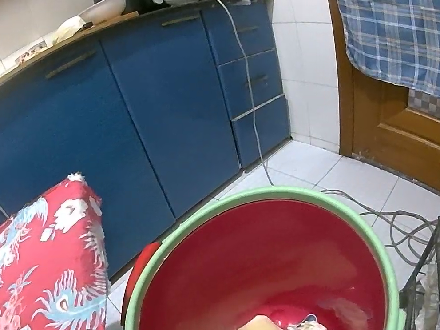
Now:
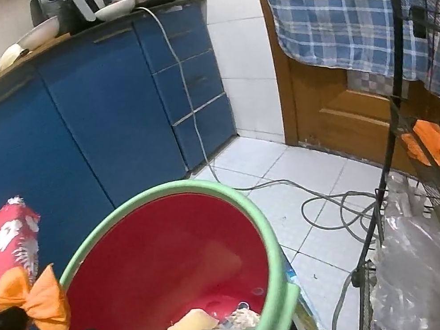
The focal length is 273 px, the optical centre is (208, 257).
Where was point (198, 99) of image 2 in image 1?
[259, 97]
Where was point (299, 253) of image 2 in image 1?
hidden
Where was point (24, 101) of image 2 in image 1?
[84, 75]
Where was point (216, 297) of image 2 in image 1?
[283, 306]
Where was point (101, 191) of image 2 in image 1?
[154, 177]
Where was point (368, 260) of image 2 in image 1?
[416, 283]
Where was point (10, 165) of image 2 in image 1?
[62, 139]
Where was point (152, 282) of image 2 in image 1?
[227, 285]
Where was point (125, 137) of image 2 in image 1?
[184, 126]
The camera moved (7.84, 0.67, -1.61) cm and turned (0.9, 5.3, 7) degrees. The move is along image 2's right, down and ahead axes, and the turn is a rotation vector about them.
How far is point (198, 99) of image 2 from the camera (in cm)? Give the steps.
Match in image 1: (259, 97)
Lens distortion: too large to triangulate
Estimated depth: about 105.1 cm
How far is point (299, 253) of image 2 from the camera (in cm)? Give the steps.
Match in image 1: hidden, so can't triangulate
Estimated depth: about 83.2 cm
